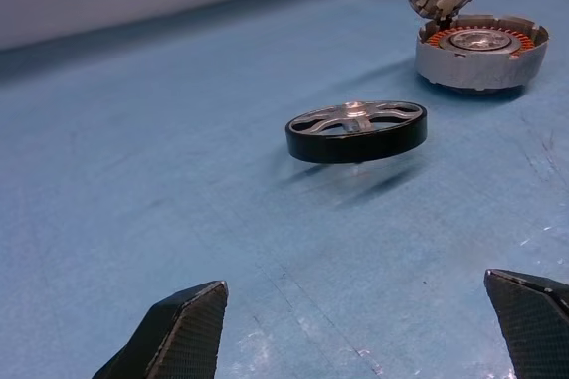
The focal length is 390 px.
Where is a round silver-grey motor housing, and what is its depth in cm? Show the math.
Pixel: (480, 53)
Edges: (417, 48), (543, 57)
Size in pixels = sqrt((543 - 417)^2 + (57 - 48)^2) = 126 px
Actual size: about 9.1 cm
Depth = focal length * actual size / size in pixels = 390 * 9.1 / 126 = 28.2 cm
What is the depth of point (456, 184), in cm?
23.0
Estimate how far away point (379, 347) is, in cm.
16.2
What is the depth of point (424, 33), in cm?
31.3
